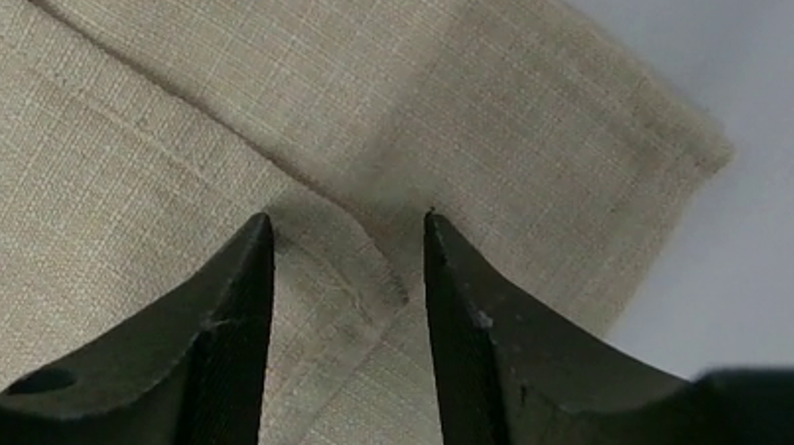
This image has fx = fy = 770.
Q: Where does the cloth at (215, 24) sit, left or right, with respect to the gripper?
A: left
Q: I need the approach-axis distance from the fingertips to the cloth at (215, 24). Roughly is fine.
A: 0.03 meters forward.
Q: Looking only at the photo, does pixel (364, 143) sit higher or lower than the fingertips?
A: Higher.
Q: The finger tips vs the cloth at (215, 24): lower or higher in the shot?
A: Lower.
